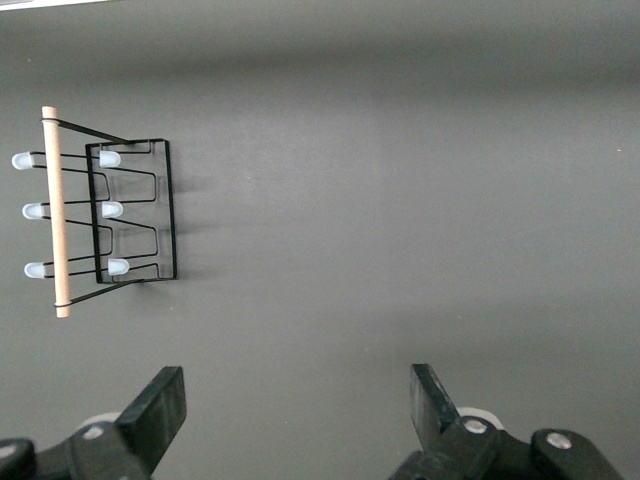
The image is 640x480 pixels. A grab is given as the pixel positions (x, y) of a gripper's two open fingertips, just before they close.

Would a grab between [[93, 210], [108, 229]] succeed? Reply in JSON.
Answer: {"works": false, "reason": "misses"}

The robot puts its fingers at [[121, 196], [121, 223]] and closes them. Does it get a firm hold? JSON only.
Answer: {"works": true}

